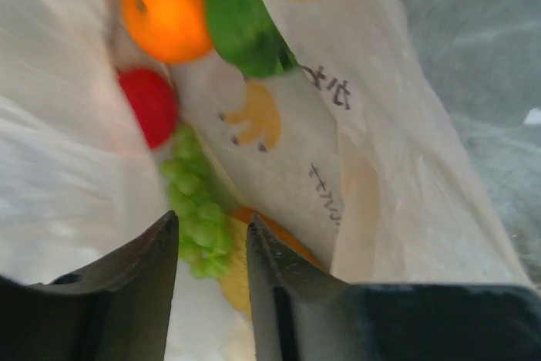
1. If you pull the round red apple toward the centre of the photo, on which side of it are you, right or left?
right
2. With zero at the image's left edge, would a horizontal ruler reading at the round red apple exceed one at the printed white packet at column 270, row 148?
no
